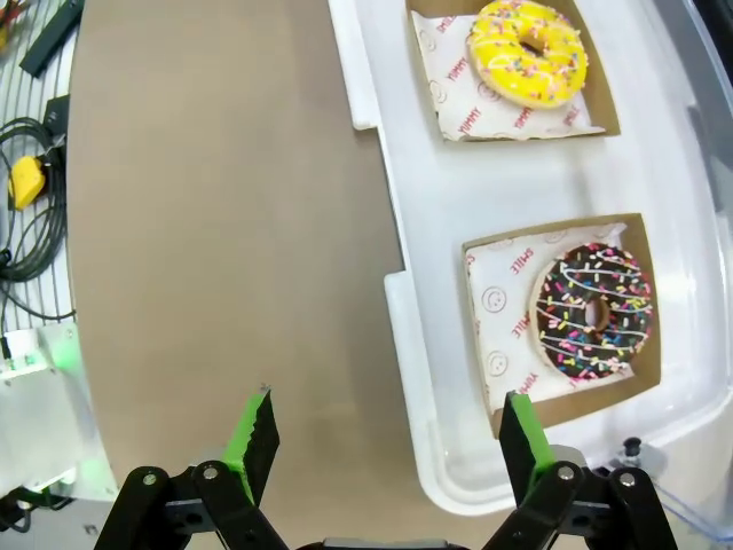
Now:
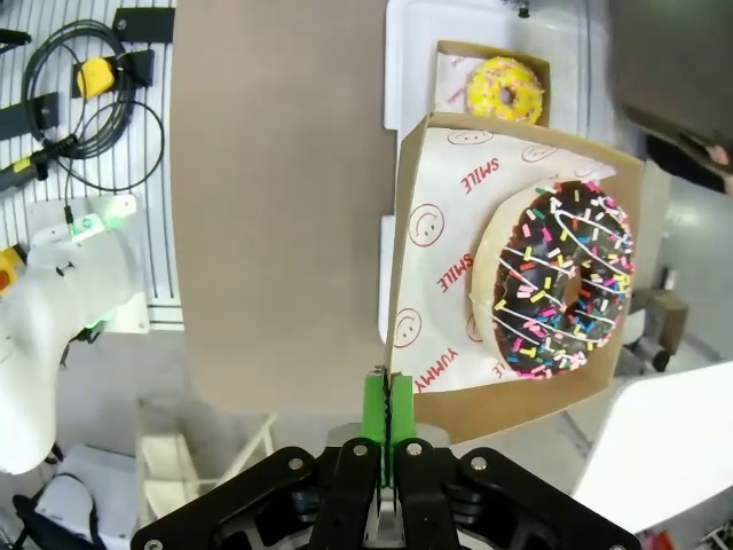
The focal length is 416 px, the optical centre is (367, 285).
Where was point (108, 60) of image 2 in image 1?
[38, 158]
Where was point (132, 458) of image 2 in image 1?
out of view
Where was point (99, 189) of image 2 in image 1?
[42, 318]
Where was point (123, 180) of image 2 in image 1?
[65, 304]
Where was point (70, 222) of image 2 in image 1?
[8, 358]
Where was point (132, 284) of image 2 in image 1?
[87, 440]
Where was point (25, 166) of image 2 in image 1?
out of view
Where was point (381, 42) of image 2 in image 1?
[332, 24]
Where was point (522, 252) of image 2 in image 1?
moved
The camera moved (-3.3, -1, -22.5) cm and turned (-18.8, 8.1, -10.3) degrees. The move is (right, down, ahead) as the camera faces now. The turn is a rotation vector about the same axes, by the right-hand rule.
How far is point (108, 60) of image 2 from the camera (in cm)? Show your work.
Same point in image 1: (38, 158)
Lens distortion: too large to triangulate
Depth by eye: about 48.1 cm
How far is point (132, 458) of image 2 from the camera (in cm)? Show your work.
Same point in image 1: out of view, so can't triangulate
Depth by eye: about 159.5 cm
